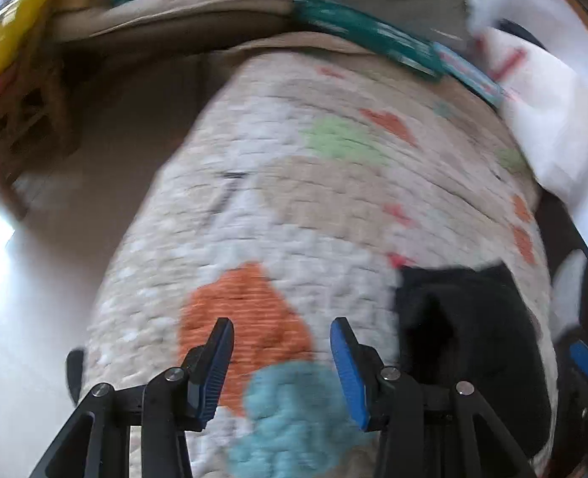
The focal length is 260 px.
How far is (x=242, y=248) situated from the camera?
0.558ft

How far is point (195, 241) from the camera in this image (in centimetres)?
17.1

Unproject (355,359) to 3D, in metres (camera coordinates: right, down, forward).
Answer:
(0.023, 0.043, 0.084)

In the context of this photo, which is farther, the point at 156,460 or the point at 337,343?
the point at 337,343

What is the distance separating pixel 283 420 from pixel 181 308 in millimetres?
92

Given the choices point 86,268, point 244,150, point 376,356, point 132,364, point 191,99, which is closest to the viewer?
point 376,356

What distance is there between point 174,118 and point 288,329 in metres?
0.78

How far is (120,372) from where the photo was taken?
0.411 ft

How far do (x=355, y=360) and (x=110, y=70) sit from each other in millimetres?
1318

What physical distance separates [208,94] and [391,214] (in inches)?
21.50

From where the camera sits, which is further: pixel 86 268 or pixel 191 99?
pixel 191 99

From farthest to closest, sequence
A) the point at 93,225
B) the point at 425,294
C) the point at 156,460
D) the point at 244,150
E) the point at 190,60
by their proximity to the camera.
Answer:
the point at 190,60
the point at 93,225
the point at 244,150
the point at 425,294
the point at 156,460

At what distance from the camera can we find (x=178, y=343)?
0.436ft

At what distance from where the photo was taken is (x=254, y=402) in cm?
12.3

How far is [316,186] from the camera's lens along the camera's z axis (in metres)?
0.21

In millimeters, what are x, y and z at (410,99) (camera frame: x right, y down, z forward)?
(227, -273, 413)

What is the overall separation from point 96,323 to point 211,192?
0.14 metres

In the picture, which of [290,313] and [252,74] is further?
[252,74]

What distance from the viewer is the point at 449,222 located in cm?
26.7

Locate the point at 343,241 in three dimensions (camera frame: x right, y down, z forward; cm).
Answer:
(3.7, 0.1, 19.0)

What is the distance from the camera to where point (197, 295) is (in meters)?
0.15

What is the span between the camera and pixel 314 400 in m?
0.13
